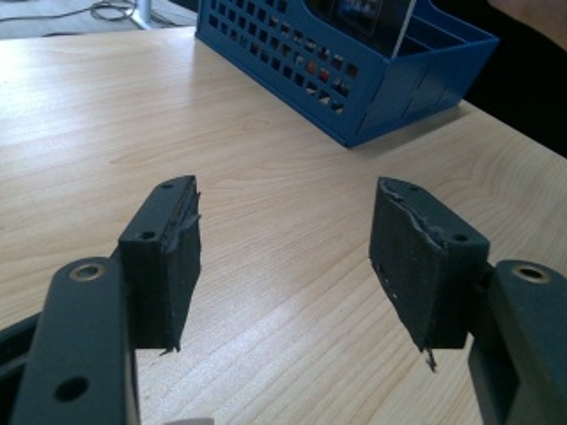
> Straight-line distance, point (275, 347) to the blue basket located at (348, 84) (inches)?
around 9.6 in
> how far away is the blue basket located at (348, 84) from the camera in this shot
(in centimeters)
around 35.0 cm
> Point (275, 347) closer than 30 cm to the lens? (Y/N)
Y
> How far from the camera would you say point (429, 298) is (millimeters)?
around 82 mm
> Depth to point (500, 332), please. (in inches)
around 2.7 in
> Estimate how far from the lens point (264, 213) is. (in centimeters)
around 28.0 cm
